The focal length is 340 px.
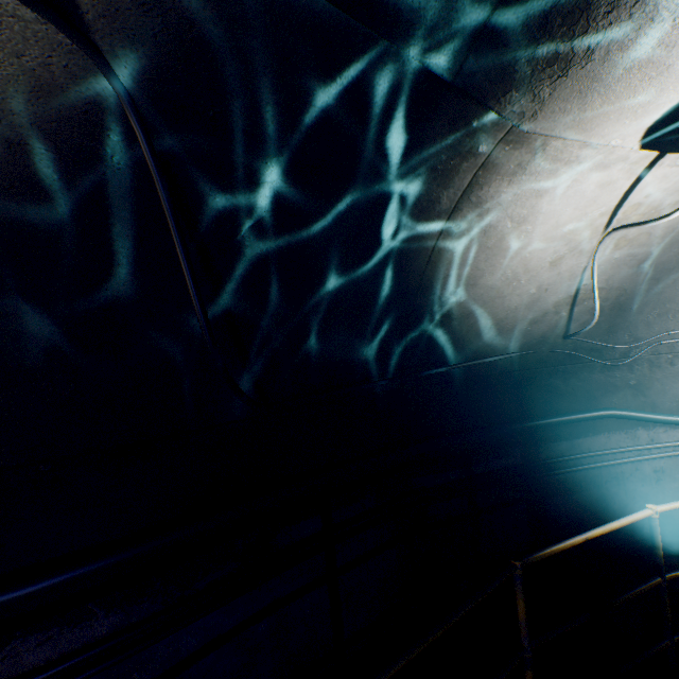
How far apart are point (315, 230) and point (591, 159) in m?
1.98

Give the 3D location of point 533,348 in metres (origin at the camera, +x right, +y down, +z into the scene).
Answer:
(2.20, 0.10, 3.85)

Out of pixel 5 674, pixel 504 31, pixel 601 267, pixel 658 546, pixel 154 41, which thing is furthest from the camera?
pixel 601 267

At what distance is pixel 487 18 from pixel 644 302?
410 centimetres

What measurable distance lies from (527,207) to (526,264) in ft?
2.33

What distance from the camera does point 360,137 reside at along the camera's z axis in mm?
1712

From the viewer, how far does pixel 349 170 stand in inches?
73.4

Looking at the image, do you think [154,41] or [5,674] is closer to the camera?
[154,41]

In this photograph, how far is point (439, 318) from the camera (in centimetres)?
327

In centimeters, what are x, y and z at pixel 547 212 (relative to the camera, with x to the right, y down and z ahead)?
(169, -103, 276)

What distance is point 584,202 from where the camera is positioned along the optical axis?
275cm

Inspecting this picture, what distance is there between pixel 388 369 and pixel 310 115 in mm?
2238

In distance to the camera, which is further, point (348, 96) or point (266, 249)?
point (266, 249)

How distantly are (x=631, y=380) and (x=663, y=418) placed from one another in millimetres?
532

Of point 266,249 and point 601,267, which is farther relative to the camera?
point 601,267

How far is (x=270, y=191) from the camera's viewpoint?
178 cm

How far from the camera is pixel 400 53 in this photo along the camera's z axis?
1.39 meters

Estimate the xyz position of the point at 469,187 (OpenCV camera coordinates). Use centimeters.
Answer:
(89, -104, 232)

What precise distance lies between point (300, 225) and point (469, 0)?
1.21 m

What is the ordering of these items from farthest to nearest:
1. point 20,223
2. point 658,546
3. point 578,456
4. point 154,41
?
1. point 578,456
2. point 658,546
3. point 20,223
4. point 154,41

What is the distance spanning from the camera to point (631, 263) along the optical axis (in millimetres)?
3512

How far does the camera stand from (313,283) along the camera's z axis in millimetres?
2381

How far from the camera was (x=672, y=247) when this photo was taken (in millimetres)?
3461
